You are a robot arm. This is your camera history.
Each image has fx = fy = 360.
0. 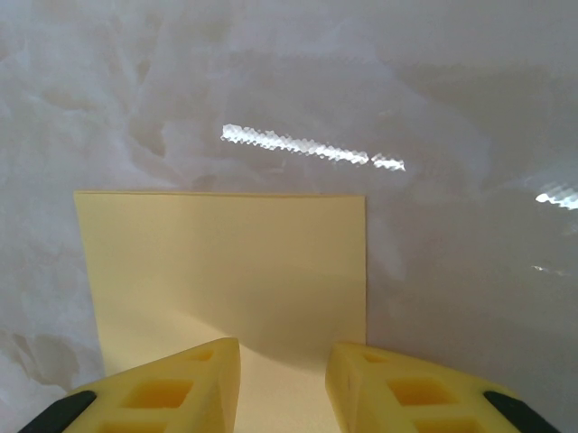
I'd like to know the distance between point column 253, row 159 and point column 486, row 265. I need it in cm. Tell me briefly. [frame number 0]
Estimated: 5.8 cm.
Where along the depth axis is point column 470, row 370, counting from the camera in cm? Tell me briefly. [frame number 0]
7.9 cm or so.
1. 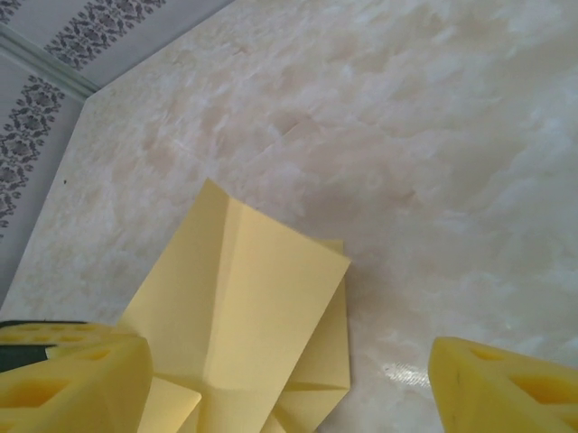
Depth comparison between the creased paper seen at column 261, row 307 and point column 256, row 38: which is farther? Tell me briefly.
It would be point column 256, row 38.
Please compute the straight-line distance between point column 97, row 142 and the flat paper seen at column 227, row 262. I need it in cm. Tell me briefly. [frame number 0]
I get 5.5 cm.
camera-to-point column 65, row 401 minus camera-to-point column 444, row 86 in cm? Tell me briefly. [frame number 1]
-18.5 cm.
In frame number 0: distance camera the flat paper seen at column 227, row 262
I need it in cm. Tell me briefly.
I'd estimate 9.8 cm.
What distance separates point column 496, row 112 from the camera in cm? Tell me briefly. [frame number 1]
Maybe 21.7 cm.
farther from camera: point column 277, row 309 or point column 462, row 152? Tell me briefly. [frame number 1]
point column 462, row 152
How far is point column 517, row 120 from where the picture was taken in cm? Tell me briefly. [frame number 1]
Depth: 20.8 cm.
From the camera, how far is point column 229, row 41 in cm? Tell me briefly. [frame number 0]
Somewhere near 8.5 cm.
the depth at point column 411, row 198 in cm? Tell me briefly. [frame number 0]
The camera is 7.6 cm from point column 411, row 198.
